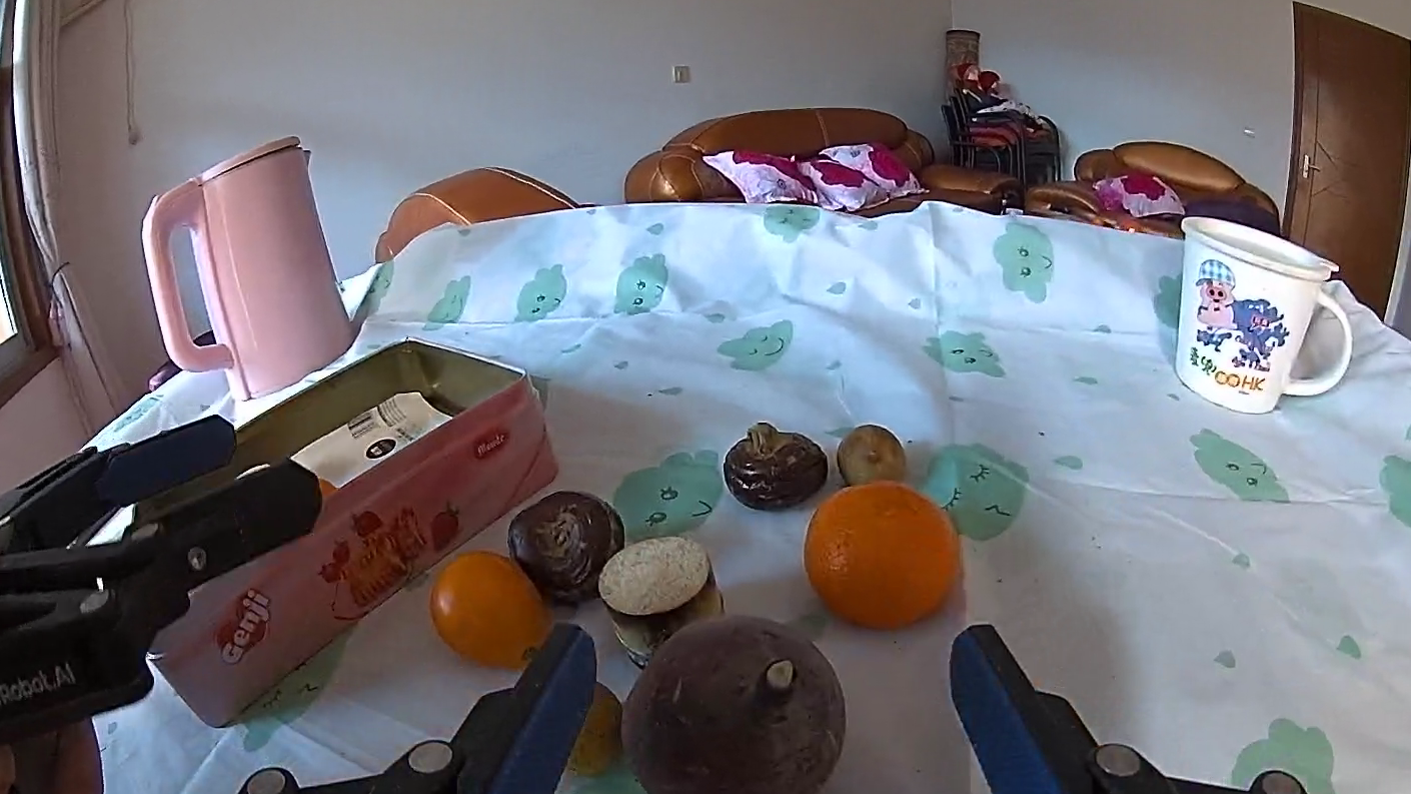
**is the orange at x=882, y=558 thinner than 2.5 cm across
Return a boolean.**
False

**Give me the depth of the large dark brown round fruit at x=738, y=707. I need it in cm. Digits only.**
11.3

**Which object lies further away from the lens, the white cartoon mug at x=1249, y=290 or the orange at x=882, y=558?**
white cartoon mug

